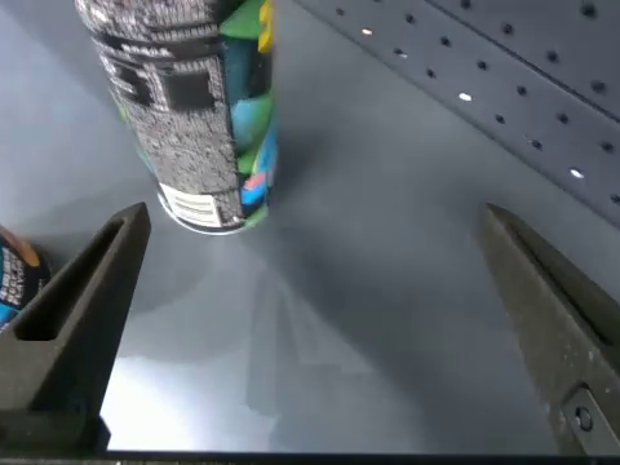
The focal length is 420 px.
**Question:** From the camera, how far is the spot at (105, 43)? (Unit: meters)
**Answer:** Roughly 0.110 m.

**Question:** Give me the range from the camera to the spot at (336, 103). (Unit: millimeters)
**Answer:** Depth: 252 mm.

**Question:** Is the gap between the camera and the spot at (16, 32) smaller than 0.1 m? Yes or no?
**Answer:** no

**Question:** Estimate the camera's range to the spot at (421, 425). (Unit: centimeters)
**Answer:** Looks like 18.4 cm.

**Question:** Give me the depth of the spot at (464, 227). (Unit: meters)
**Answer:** 0.227 m from the camera.

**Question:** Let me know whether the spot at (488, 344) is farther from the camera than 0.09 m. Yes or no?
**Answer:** yes

